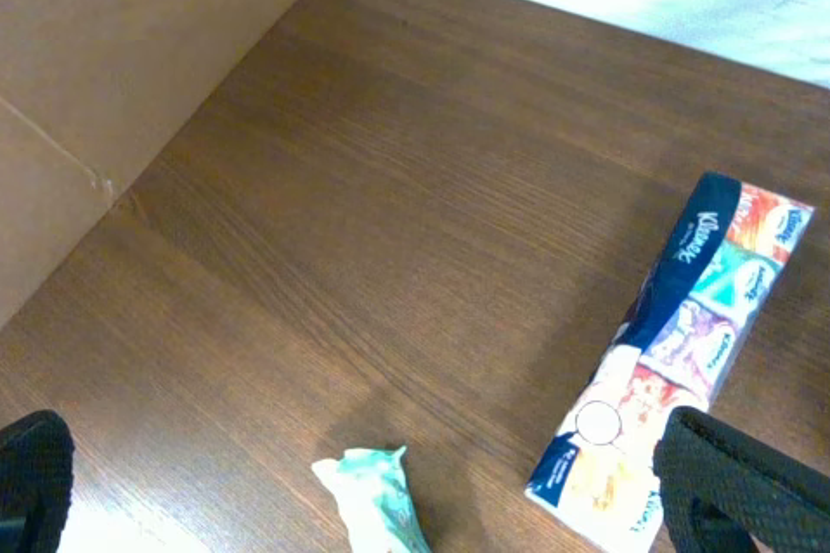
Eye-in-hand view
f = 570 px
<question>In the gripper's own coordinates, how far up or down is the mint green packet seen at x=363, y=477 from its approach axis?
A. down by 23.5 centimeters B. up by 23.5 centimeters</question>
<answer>A</answer>
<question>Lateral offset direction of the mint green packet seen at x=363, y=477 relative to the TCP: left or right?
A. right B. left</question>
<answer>B</answer>
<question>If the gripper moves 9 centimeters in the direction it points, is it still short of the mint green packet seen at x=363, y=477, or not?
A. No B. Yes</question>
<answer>B</answer>
